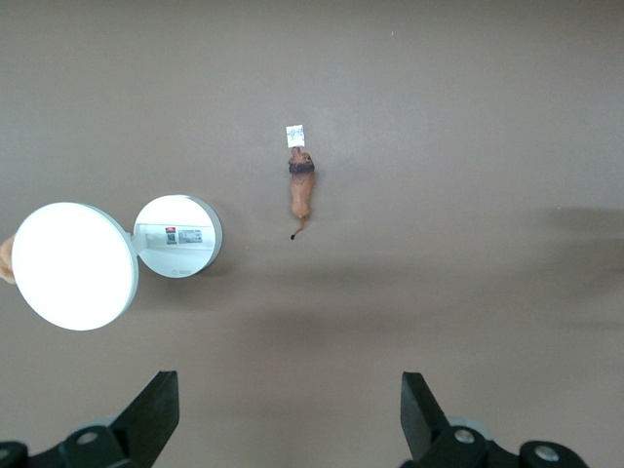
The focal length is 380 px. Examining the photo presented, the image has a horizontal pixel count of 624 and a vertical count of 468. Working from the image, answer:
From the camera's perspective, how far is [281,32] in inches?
20.51

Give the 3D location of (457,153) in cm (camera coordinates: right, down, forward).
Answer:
(20.4, -12.1, 53.8)

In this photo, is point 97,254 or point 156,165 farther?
point 156,165

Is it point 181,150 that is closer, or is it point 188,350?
point 181,150

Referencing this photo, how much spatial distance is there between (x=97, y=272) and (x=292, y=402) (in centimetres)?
38.5

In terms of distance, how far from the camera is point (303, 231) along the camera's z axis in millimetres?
561

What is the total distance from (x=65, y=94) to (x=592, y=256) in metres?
0.81

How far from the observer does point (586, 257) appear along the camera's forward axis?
0.55m

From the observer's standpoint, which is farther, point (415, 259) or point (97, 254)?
point (415, 259)

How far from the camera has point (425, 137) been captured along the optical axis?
0.54 meters

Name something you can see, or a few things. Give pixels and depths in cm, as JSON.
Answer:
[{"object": "small white tag", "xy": [295, 135], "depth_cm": 54.1}]

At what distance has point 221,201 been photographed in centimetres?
55.8

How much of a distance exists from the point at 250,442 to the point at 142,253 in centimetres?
34.9

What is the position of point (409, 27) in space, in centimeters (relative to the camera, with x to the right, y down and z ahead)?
(12.9, -28.9, 51.5)

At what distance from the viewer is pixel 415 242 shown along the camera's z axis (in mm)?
558

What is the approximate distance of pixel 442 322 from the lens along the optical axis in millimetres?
573

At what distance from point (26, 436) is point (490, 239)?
31.79 inches

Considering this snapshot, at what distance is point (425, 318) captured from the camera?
0.57 meters
